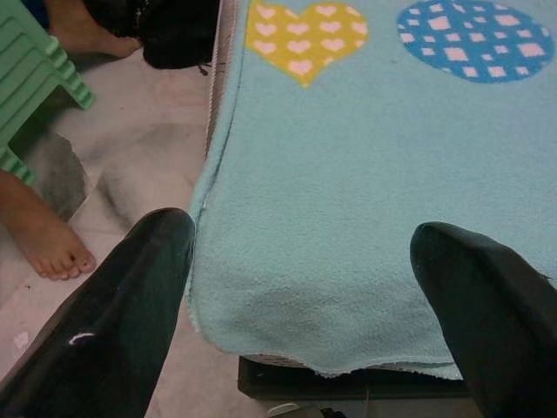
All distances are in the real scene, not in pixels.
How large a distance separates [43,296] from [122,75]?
1.918 feet

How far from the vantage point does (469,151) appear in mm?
243

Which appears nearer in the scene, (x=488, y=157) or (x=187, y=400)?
(x=488, y=157)

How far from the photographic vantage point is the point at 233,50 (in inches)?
12.17

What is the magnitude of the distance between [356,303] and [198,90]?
2.691ft

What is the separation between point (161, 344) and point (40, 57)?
2.909 feet

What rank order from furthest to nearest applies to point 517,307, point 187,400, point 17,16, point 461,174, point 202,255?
point 17,16
point 187,400
point 461,174
point 202,255
point 517,307

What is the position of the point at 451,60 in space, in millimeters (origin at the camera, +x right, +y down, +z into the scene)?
(144, -127, 295)

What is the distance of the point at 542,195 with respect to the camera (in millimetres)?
222

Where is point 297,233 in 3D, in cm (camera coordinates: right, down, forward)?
(1.0, 1.5, 21.3)

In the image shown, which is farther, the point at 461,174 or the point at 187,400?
the point at 187,400

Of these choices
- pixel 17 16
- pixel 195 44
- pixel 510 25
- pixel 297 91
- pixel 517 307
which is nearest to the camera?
pixel 517 307

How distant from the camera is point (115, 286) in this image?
0.06 m

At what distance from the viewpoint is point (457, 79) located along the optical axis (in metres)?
0.28

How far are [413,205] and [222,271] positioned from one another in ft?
0.41

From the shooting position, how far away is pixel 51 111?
0.87 metres

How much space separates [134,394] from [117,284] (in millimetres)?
22

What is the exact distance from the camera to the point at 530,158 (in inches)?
9.40

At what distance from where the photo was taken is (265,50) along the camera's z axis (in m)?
0.31

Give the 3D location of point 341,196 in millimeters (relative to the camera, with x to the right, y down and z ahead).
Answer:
(39, -9, 227)

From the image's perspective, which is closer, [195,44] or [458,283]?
[458,283]

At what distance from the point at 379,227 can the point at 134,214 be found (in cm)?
64.1

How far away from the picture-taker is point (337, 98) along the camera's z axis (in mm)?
275
